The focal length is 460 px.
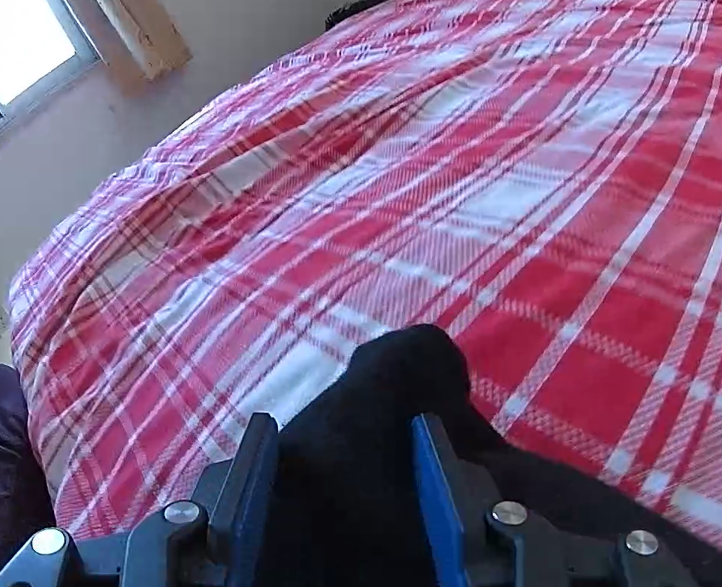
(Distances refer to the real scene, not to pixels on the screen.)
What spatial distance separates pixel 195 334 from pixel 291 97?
507mm

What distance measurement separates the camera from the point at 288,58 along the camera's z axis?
102.8 centimetres

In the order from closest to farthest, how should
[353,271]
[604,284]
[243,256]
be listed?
[604,284]
[353,271]
[243,256]

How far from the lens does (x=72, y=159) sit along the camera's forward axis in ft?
4.679

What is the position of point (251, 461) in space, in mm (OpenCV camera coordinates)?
(-24, 37, 92)

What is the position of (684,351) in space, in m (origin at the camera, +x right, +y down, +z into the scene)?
(0.117, 0.020, 0.133)

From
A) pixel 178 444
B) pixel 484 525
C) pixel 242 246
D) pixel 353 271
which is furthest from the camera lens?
pixel 242 246

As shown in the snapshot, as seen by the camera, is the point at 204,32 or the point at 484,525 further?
the point at 204,32

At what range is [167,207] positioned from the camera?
445mm

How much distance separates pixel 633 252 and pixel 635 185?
70 mm

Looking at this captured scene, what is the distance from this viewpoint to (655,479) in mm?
105

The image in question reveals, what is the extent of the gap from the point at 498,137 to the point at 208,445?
29.5cm

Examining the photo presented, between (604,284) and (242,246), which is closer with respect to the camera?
(604,284)

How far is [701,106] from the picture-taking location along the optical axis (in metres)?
0.271

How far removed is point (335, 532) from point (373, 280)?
0.136 metres

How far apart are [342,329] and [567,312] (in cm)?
9.7

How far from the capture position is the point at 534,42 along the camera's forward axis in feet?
1.615

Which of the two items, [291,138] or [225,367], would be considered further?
[291,138]

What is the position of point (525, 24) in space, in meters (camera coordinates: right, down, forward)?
(0.257, -0.415, 0.578)

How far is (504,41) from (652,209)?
1.460ft

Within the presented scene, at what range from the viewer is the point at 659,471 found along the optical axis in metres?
0.106

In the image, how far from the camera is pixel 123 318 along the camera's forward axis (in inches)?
13.53

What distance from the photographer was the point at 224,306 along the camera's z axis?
10.47 inches
